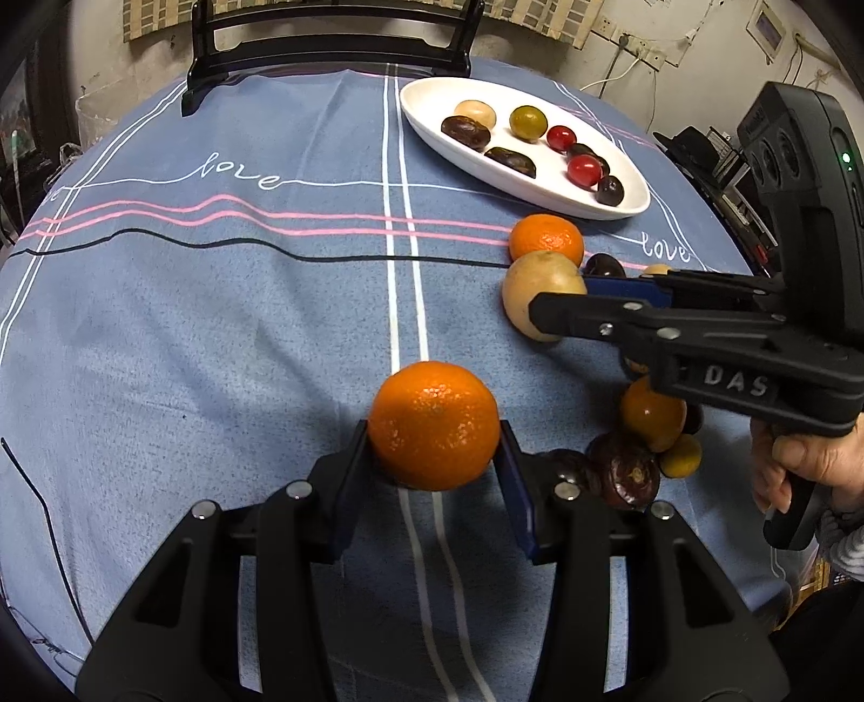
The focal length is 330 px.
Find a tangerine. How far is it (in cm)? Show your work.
Location: (433, 415)
Edges: (370, 410), (498, 442)
Apparent span = √((498 - 370)² + (442 - 410)²) = 132 px
True span ≈ 4.4 cm
Depth = focal length · true span / apparent span = 330 · 4.4 / 132 = 11.0 cm
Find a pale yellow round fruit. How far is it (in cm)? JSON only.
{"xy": [478, 110], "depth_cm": 24.9}
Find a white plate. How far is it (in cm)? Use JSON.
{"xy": [430, 101], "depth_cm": 26.9}
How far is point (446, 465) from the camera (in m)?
0.098
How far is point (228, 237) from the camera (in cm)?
15.4
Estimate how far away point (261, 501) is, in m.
0.104
